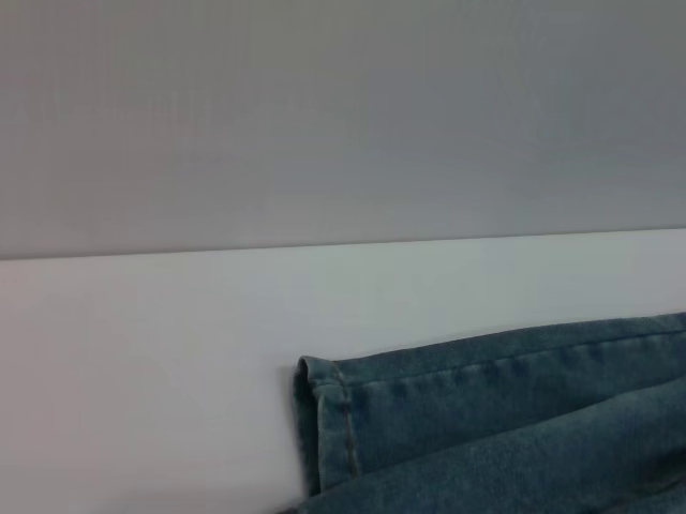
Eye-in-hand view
- How far away does the spot at (406, 307) sit from the point where this was shot in meters? Round it. Answer in JSON.
- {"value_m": 0.36}
- Can you tell me whether the spot at (46, 134) or the spot at (652, 287) is closer to the camera? Answer in JSON.
- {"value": "spot at (46, 134)"}
- In three-dimensional space, how far apart are the spot at (652, 287) and the spot at (406, 307) in meters? Round it. Answer in JSON.
- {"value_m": 0.17}
